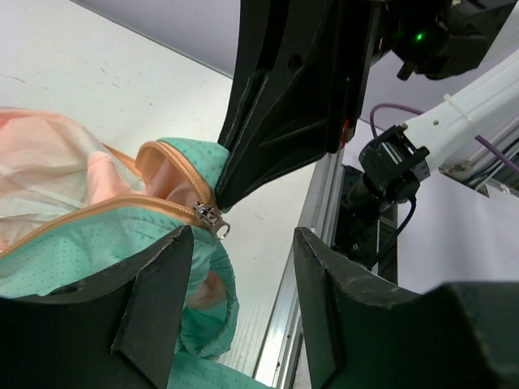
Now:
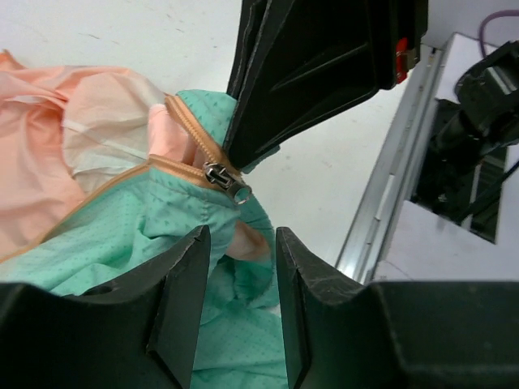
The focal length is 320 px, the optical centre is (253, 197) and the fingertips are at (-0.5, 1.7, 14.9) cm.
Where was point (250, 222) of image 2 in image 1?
[212, 261]
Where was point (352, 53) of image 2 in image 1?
[316, 125]
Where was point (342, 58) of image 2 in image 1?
[309, 128]
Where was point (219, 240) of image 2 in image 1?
[196, 276]
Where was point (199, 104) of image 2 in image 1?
[192, 150]
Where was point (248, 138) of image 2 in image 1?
[237, 183]
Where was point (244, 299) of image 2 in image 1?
[192, 348]
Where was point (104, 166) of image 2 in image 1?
[33, 212]
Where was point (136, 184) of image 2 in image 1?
[77, 228]
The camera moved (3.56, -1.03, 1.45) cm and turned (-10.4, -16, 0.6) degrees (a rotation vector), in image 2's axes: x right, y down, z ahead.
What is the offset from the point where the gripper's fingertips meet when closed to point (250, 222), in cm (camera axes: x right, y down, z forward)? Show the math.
Same point in image 1: (212, 261)
Lens distortion: small
Corrected for the turn = (212, 261) rotated by (10.4, 16, -0.6) degrees = (302, 202)
Parallax in x = 302 - 250 = 52 px
Pixels from centre = 302 - 253 = 49 px
Depth = (focal length * move right - pixels from centre * move ahead) / parallax = (320 * 3.56 - 49 * 1.45) / 52 = (1139.2 - 71.05) / 52 = 1068.15 / 52 = 20.5 cm
Right of the camera = (x - centre x) * depth / focal length = (250 - 253) * 20.5 / 320 = -0.2 cm
Down from the camera = (y - centre y) * depth / focal length = (222 - 197) * 20.5 / 320 = 1.6 cm
From the fingertips = (right, down, depth) - fingertips = (-0.2, 1.6, 20.5) - (-0.5, 1.7, 14.9) = (0.3, -0.1, 5.6) cm
Is that point where the fingertips would close? no
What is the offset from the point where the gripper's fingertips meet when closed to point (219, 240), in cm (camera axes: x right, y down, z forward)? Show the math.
Same point in image 1: (196, 276)
Lens distortion: small
Corrected for the turn = (196, 276) rotated by (10.4, 16, -0.6) degrees = (287, 216)
Parallax in x = 287 - 219 = 68 px
Pixels from centre = 287 - 253 = 34 px
Depth = (focal length * move right - pixels from centre * move ahead) / parallax = (320 * 3.56 - 34 * 1.45) / 68 = (1139.2 - 49.3) / 68 = 1089.9 / 68 = 16.0 cm
Right of the camera = (x - centre x) * depth / focal length = (219 - 253) * 16.0 / 320 = -1.7 cm
Down from the camera = (y - centre y) * depth / focal length = (240 - 197) * 16.0 / 320 = 2.1 cm
From the fingertips = (right, down, depth) - fingertips = (-1.7, 2.1, 16.0) - (-0.5, 1.7, 14.9) = (-1.2, 0.4, 1.1) cm
Is that point where the fingertips would close? maybe
